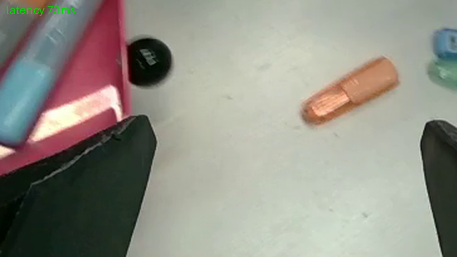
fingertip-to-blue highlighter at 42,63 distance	0.187 meters
